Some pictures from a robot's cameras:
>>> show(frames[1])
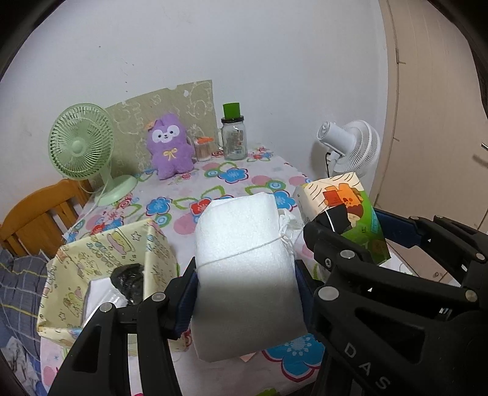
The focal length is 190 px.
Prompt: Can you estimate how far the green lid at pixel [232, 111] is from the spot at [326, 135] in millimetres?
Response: 393 mm

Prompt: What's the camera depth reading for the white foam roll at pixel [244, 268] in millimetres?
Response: 92 mm

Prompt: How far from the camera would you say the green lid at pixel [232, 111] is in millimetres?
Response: 515 mm

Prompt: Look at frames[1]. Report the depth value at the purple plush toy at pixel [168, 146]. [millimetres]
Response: 521 mm

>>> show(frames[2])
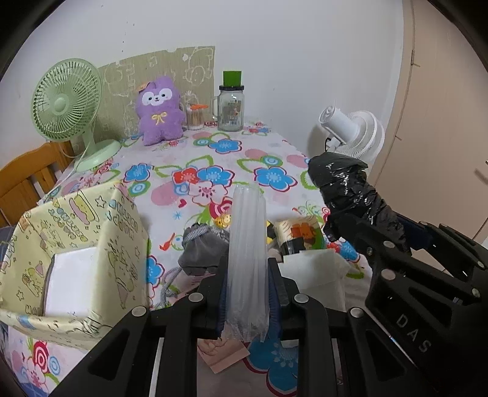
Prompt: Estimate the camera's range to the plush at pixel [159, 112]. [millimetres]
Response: 427 mm

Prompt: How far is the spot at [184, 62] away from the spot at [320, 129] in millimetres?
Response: 675 mm

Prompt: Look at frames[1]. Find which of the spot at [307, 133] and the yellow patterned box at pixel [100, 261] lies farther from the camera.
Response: the spot at [307, 133]

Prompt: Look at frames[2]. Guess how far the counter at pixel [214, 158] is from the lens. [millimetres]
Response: 400 mm

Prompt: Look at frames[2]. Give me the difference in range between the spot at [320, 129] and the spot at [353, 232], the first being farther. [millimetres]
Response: 684 mm

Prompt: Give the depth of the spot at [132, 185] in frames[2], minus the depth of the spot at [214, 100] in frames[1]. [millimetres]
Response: -271 mm

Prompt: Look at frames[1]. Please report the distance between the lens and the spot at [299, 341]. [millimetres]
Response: 182 mm

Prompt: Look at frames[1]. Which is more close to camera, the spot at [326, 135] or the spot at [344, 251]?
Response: the spot at [344, 251]

